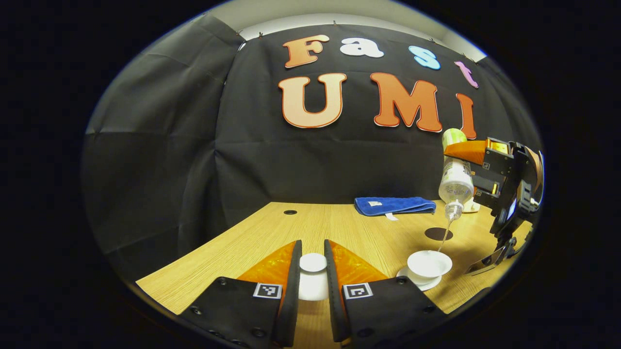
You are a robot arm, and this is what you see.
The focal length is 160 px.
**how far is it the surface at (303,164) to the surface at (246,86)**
56.3 centimeters.

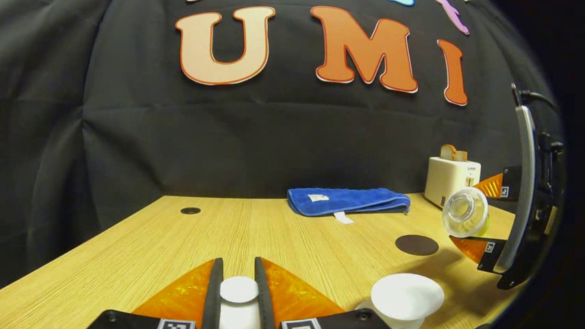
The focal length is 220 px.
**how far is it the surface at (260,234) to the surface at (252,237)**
2.8 centimeters.

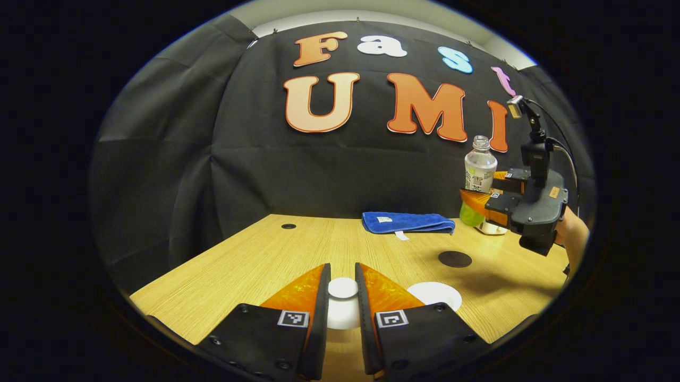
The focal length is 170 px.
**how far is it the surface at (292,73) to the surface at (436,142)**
73.1 centimeters.

